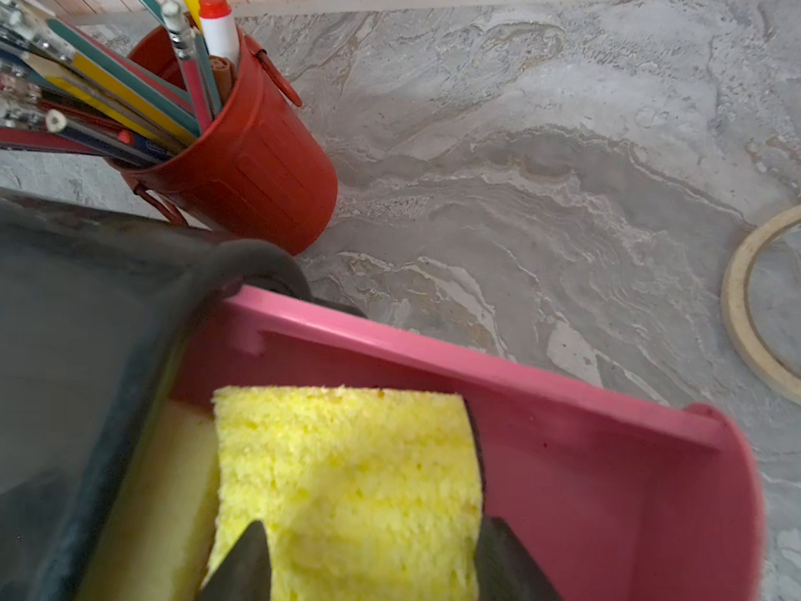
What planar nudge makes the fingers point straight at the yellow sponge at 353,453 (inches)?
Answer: 0.3in left; 0.5in up
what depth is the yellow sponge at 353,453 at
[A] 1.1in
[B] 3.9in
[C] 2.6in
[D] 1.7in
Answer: [B]
